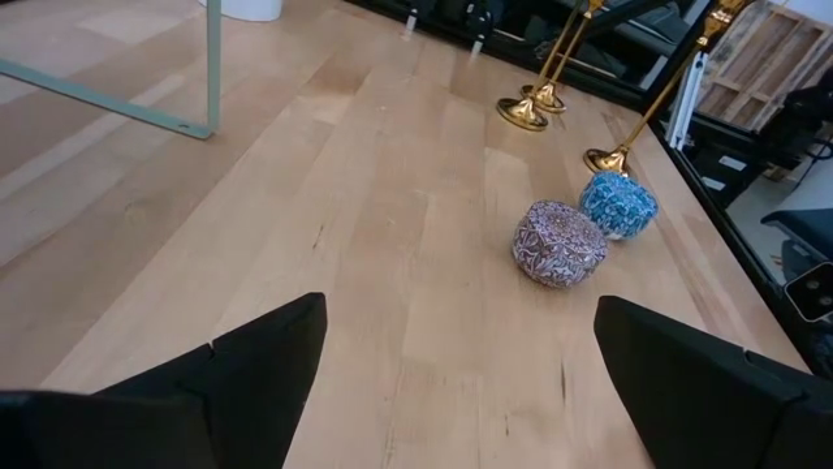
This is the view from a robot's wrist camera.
From the camera's view, to which side is the gripper displaced from the round blue patterned candle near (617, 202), right or left? -> left
Which side of the round blue patterned candle is its far side from the gripper, right or left, as the camera sees it? -> right
